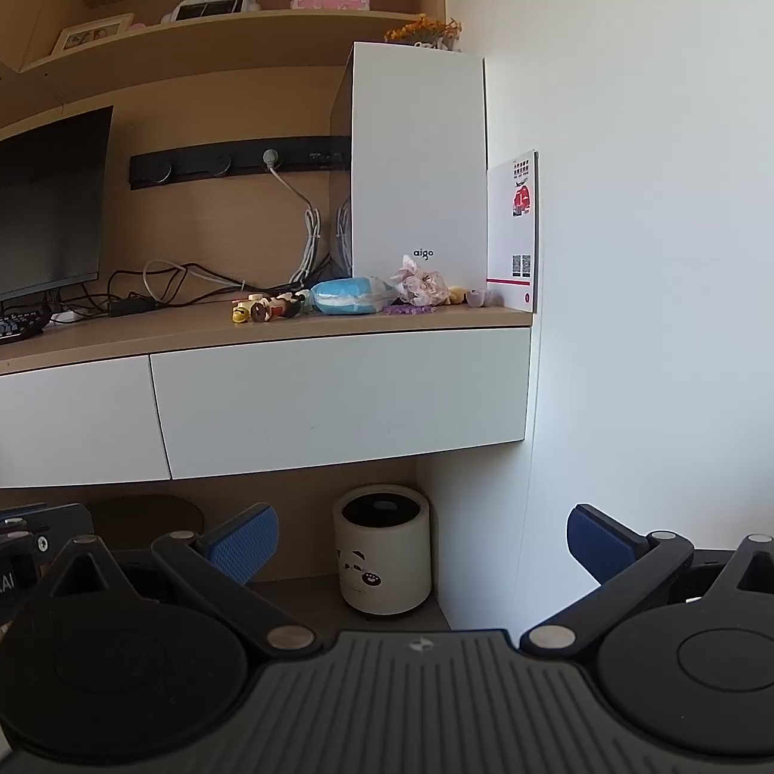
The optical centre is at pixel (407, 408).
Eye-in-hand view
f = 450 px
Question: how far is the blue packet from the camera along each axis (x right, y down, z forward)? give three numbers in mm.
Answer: (-83, -128, 518)

